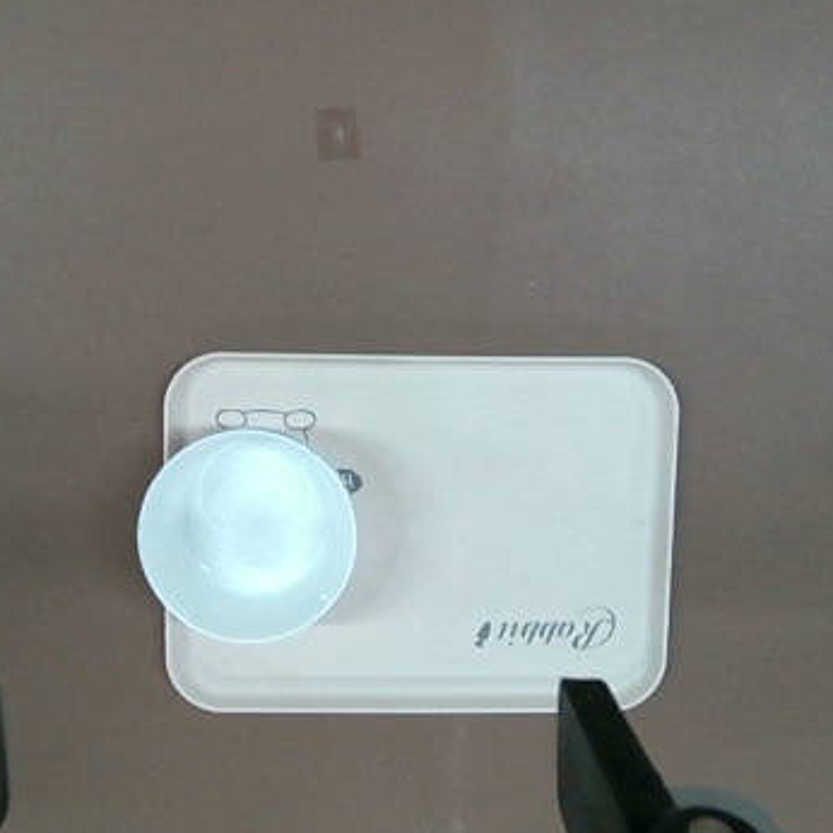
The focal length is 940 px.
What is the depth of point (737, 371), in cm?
56.3
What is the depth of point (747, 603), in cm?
57.7
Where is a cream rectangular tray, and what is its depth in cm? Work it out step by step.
Pixel: (511, 475)
Endpoints: (421, 357), (421, 711)
Size in pixels = 711 - 357 = 354 px
Real size ~ 22.0 cm
Distance = focal length * real size / size in pixels = 940 * 22.0 / 354 = 58.4 cm
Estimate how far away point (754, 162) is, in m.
0.55
